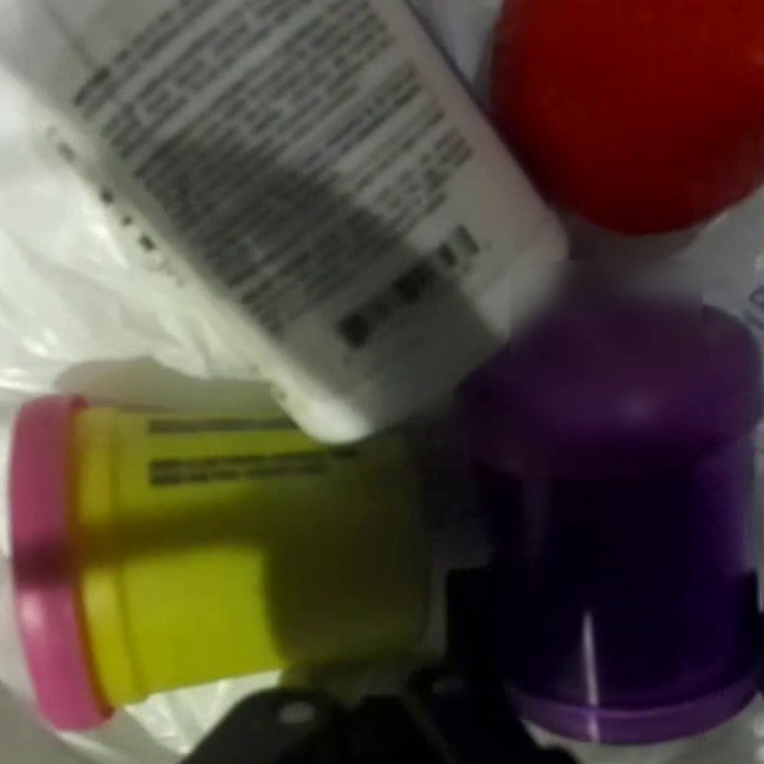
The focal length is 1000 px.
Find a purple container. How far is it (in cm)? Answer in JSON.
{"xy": [614, 407], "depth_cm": 13.2}
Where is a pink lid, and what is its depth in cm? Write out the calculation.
Pixel: (44, 577)
Opposite edges: (41, 398), (68, 730)
Size in the image = sqrt((68 - 41)**2 + (730 - 398)**2) = 333 px
True size ~ 4.6 cm
Depth = focal length * true size / size in the image = 1000 * 4.6 / 333 = 13.8 cm
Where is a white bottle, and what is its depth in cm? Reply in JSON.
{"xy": [426, 236], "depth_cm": 11.1}
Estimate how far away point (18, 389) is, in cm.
15.5
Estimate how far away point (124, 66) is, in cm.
10.0
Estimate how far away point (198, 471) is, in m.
0.14
